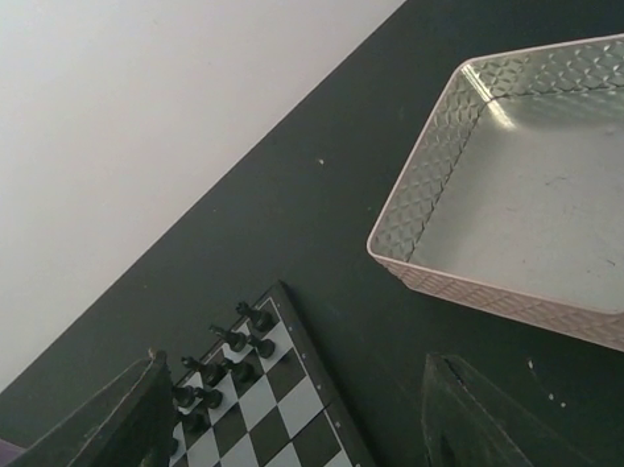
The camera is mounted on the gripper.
In the gripper's forward direction, the gap from the tips to the tin tray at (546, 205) measures 0.227 m.
The lateral move that lines the hand up with the tin tray is 0.162 m to the right.
